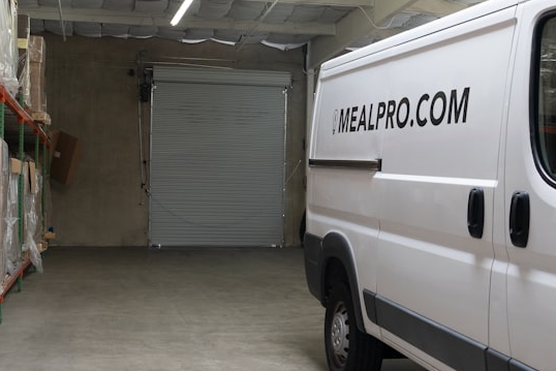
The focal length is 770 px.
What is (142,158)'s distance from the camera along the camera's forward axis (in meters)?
15.4

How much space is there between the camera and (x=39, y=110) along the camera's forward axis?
1003 centimetres

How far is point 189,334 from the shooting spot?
23.0ft

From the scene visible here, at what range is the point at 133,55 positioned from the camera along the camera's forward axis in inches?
609

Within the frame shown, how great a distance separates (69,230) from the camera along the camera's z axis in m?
15.2

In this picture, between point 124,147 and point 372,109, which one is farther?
point 124,147

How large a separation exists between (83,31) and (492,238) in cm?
1309

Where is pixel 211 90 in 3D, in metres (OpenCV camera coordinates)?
(-1.35, -1.91, 15.66)

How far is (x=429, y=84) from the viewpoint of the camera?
3.94 meters

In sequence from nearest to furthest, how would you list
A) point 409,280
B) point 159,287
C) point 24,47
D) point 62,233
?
point 409,280
point 24,47
point 159,287
point 62,233

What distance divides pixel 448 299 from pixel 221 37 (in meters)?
12.7

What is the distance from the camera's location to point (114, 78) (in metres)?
15.4

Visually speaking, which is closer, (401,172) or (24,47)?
(401,172)

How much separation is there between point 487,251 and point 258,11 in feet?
35.0

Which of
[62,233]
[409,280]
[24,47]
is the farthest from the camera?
[62,233]

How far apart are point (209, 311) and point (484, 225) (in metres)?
5.36

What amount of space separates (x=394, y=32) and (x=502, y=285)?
1063 cm

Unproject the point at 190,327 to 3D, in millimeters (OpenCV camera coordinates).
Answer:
(-839, 1359, 7354)

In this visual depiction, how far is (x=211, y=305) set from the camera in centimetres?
861

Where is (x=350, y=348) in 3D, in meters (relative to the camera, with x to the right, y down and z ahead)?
(0.47, 1.06, 4.97)

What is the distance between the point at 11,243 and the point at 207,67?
846 centimetres

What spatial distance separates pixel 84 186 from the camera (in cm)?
1521

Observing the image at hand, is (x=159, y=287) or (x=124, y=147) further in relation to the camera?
(x=124, y=147)
